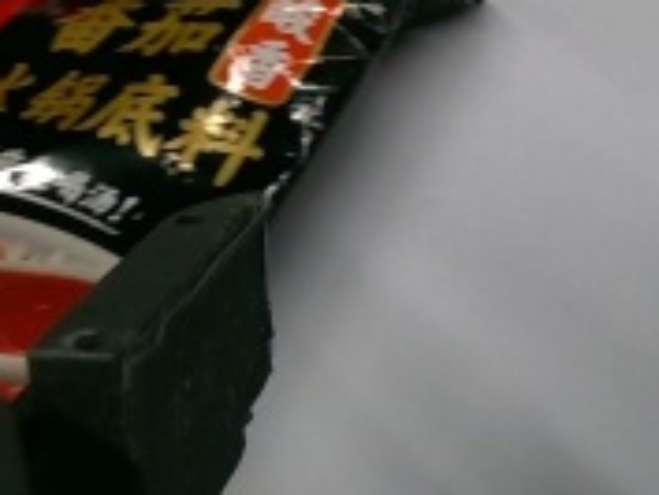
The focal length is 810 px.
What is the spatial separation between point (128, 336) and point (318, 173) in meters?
0.127

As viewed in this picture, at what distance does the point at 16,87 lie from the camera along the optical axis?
0.623 ft

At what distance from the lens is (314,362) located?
16.4cm

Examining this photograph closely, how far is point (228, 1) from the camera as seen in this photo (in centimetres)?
18.3

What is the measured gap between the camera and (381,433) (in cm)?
15.2

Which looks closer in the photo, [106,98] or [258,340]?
[258,340]

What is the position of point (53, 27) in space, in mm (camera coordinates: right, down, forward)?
(-64, -52, 202)

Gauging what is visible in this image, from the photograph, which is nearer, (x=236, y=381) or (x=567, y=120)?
(x=236, y=381)

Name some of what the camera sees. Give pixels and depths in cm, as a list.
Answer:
- red packet (57, 128): 17.5 cm

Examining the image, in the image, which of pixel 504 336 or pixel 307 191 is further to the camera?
pixel 307 191

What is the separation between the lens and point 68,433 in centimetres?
6.9

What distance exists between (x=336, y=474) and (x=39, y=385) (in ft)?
0.294

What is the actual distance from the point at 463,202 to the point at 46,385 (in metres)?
0.124

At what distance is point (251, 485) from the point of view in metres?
0.152

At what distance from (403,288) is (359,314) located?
0.035 feet

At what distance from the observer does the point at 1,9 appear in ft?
0.707

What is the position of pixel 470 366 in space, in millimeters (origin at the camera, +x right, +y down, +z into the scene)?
(27, 23, 156)

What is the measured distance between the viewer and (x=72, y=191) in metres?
0.164
